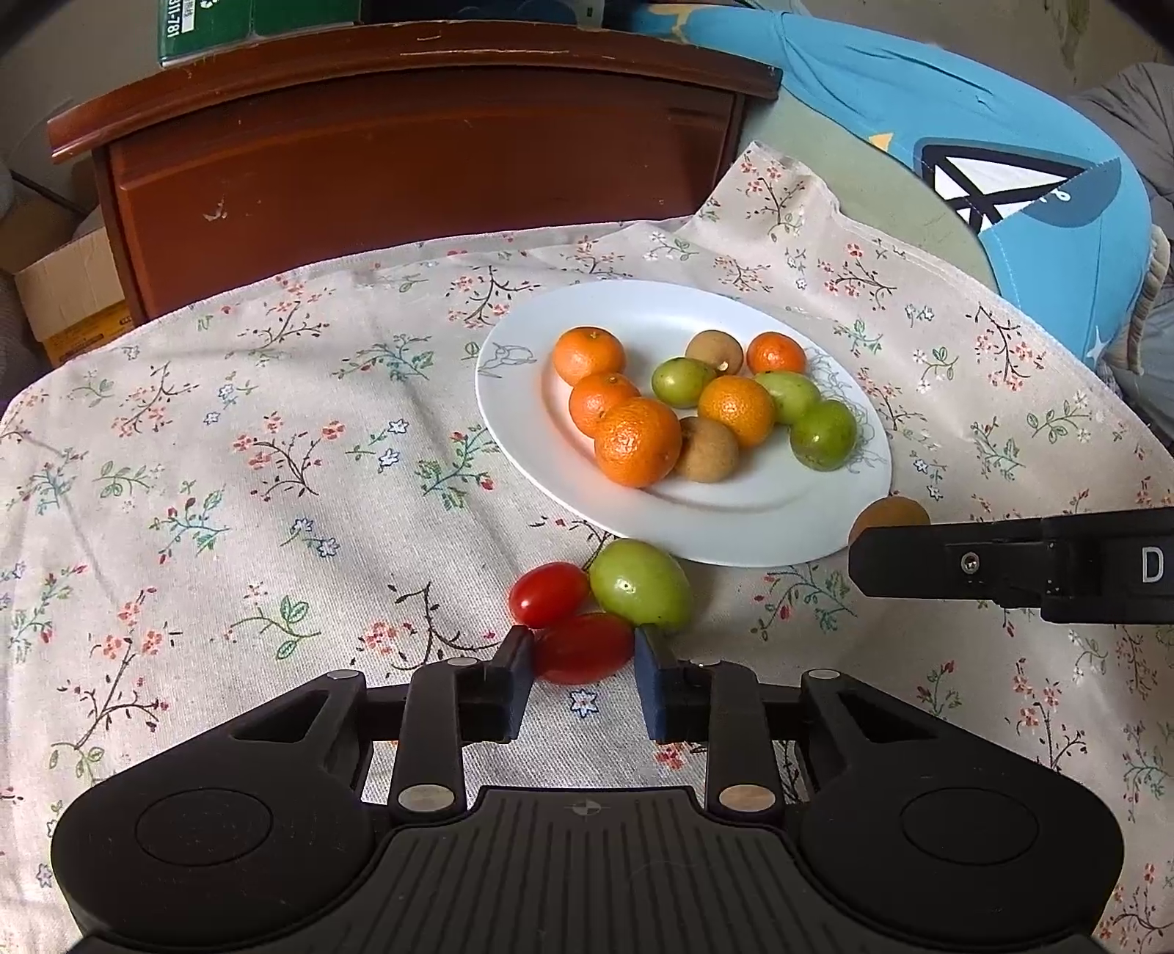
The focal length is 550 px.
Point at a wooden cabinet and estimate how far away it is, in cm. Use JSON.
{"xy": [412, 161], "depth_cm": 27.0}
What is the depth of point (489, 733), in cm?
10.4
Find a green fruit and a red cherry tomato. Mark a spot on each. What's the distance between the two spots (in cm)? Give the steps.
Green fruit: pixel (640, 585), depth ~ 16.6 cm
Red cherry tomato: pixel (582, 646), depth ~ 15.5 cm
Difference in the image plane ~ 2.4 cm
Depth difference = 16.6 - 15.5 = 1.1 cm
Straight-line distance = sqrt(difference in the image plane**2 + depth difference**2) = sqrt(2.4**2 + 1.1**2) = 2.6 cm
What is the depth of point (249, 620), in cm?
15.8
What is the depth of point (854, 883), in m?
0.043
